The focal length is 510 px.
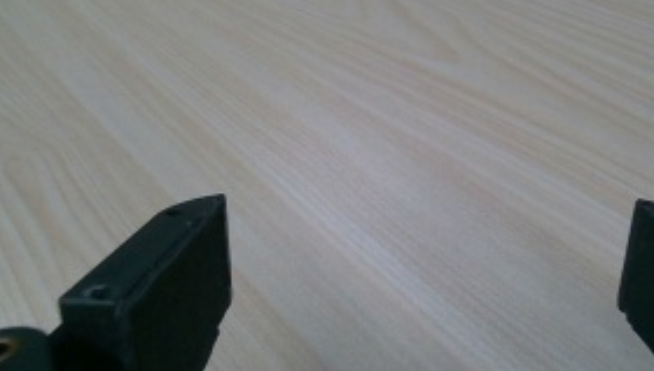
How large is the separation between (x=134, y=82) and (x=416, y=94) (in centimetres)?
12.9

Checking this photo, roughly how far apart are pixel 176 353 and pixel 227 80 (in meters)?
0.170

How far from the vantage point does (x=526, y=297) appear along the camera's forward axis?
0.478 feet

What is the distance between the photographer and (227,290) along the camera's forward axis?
10.0cm

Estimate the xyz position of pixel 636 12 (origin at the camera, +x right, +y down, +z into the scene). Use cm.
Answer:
(14.8, -8.3, 22.9)

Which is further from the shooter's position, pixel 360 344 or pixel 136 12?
pixel 136 12

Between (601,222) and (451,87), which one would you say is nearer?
(601,222)

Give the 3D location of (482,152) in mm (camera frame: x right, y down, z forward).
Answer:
(58, -12, 185)

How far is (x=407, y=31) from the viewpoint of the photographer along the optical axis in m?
0.240

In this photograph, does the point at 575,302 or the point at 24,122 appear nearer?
the point at 575,302

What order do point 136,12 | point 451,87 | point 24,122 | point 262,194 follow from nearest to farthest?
point 262,194, point 451,87, point 24,122, point 136,12

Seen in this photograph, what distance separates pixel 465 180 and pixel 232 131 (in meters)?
0.095

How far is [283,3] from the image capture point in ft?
0.881

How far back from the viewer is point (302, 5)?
26.5cm

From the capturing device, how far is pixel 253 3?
0.272 meters

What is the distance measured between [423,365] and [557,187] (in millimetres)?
79

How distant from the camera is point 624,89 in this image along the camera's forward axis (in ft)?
0.645

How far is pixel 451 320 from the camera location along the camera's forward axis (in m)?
0.145

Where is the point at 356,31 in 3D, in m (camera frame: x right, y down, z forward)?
(0.015, -0.074, 0.245)

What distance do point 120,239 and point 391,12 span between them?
0.535ft

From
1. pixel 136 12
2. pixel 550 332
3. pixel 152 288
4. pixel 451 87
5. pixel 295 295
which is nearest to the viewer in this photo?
pixel 152 288

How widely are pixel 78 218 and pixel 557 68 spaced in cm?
19.8

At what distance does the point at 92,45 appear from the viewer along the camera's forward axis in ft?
0.867
